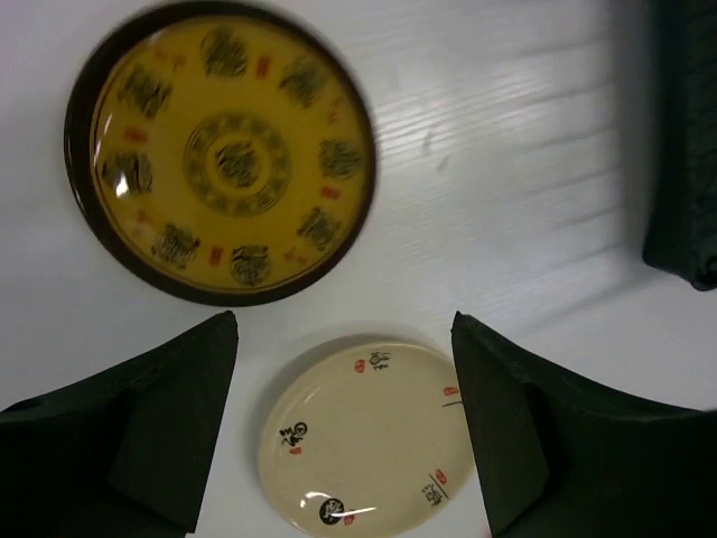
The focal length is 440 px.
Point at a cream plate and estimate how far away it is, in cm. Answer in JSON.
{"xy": [364, 451], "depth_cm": 30.1}
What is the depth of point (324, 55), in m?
0.225
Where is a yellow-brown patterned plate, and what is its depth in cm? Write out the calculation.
Position in the image: (220, 150)
Opposite edges: (65, 153), (374, 153)
Apparent size = 374 - 65 = 309 px
Real size ≈ 15.5 cm
Distance = focal length × real size / apparent size = 440 × 15.5 / 309 = 22.1 cm
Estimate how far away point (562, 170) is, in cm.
27.9
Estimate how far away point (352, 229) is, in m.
0.250
